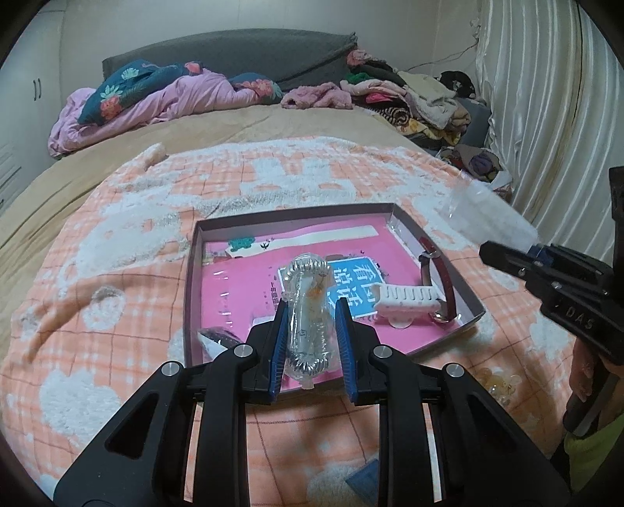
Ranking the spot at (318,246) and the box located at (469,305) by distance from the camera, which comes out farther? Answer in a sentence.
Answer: Comparing how far the spot at (318,246) and the box located at (469,305) are from the camera, the farther is the spot at (318,246).
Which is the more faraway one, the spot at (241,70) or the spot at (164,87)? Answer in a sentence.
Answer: Of the spot at (241,70) and the spot at (164,87), the more distant from the viewpoint is the spot at (241,70).
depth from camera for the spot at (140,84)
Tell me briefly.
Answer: The camera depth at the spot at (140,84) is 80.6cm.
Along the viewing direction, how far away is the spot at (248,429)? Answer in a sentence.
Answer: In camera coordinates, the spot at (248,429) has a depth of 15.1cm.
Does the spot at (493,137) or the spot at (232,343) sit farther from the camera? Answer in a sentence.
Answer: Out of the spot at (493,137) and the spot at (232,343), the one further from the camera is the spot at (493,137).
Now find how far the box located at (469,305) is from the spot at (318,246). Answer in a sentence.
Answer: A straight line from the spot at (318,246) to the box located at (469,305) would be 21.2cm long.
